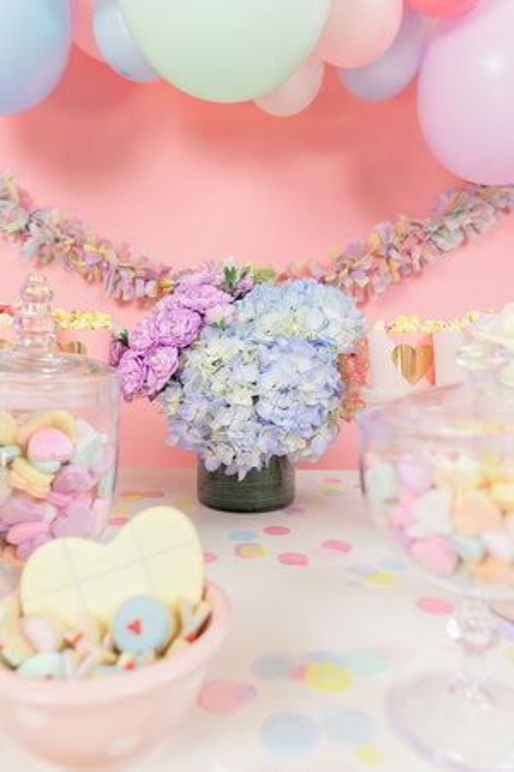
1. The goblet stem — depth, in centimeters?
70.4 cm
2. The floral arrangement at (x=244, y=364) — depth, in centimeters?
98.2 cm
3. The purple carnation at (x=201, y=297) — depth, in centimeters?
102.1 cm
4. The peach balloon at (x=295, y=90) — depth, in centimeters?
114.6 cm
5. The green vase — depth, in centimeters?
107.7 cm
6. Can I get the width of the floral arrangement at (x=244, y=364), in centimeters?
26.0 cm
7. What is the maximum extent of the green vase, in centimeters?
11.1 cm
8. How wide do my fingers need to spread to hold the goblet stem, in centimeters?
2.7 cm
